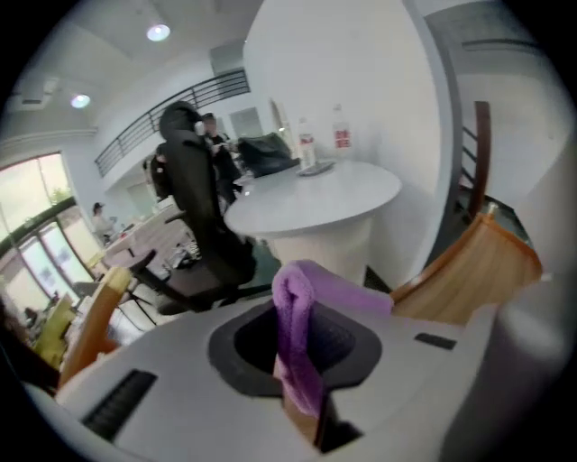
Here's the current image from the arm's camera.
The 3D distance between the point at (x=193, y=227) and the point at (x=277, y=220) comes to 341 mm.
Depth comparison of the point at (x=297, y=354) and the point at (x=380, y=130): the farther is the point at (x=380, y=130).
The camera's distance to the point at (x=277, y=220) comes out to 187 mm.
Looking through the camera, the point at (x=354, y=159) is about 579 mm away.
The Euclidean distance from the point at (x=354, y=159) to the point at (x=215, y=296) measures 886 mm.
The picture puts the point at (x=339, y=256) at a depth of 261 mm.
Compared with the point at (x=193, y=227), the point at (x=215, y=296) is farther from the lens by 120 mm.
